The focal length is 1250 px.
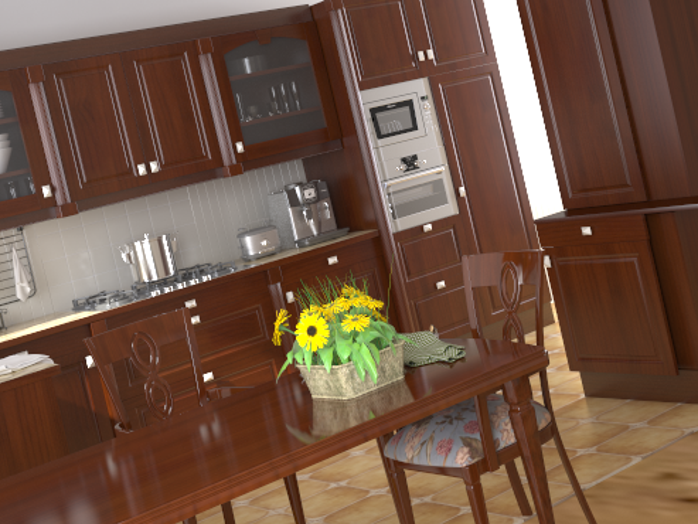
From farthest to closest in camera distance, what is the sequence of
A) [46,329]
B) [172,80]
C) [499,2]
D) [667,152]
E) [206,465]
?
[499,2], [172,80], [46,329], [667,152], [206,465]

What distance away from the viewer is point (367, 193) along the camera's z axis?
6.50 meters

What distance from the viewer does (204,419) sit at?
3104 mm

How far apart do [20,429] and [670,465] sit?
2.15 meters

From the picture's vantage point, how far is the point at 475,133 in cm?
688

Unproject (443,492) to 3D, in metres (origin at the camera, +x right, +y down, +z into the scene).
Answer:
(0.35, 0.83, 4.61)

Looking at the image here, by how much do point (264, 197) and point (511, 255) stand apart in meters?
3.59

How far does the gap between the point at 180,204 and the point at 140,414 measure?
1230mm

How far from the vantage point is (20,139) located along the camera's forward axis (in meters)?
5.66

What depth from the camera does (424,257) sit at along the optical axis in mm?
6664

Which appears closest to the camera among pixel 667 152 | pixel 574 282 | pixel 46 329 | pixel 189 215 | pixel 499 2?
pixel 667 152

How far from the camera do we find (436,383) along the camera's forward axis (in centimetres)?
286

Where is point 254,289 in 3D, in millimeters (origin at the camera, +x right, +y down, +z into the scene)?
(-449, 126, 6119)

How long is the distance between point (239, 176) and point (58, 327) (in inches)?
60.6

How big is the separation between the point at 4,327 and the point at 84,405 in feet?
1.94

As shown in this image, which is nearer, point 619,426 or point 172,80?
point 619,426

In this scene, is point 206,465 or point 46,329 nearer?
point 206,465

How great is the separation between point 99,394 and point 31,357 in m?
1.24

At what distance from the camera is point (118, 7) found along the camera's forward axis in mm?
6411

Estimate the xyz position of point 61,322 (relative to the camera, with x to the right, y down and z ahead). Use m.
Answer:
(-1.24, 0.25, 5.65)

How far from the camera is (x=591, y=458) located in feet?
14.9

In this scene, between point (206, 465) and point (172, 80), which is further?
point (172, 80)

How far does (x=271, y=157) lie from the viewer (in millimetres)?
6345
